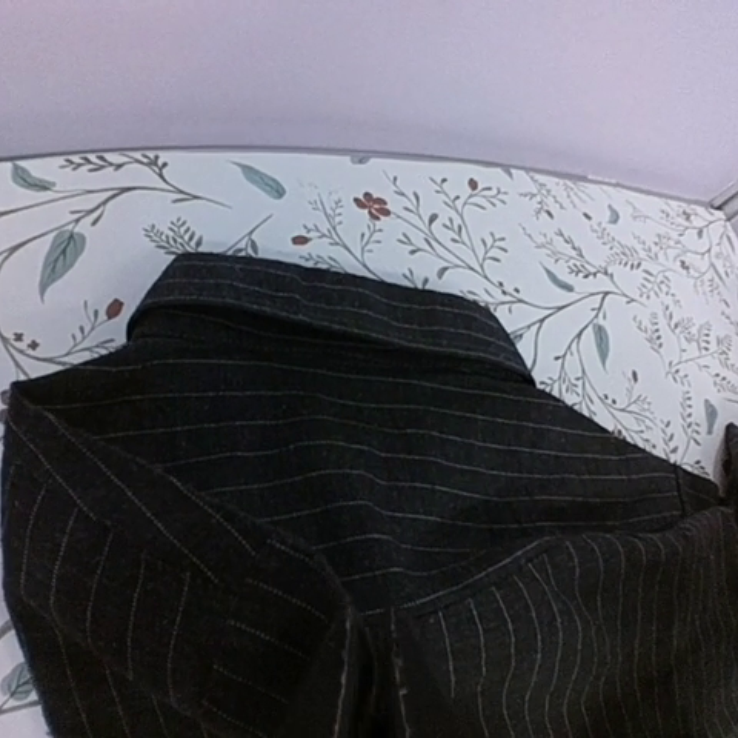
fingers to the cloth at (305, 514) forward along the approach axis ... 6.0cm.
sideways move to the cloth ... 2.1cm to the left.
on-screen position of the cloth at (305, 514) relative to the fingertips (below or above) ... Above.
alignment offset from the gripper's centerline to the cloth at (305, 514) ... 2.1cm to the left and 2.4cm down.
